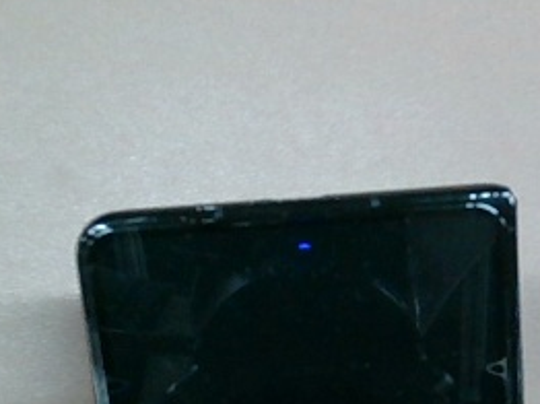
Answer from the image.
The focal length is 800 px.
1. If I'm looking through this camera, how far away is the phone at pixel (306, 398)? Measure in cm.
about 13 cm
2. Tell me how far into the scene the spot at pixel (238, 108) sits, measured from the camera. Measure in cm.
about 22 cm
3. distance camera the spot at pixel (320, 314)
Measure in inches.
about 5 in
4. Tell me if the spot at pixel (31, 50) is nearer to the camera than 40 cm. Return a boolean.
true
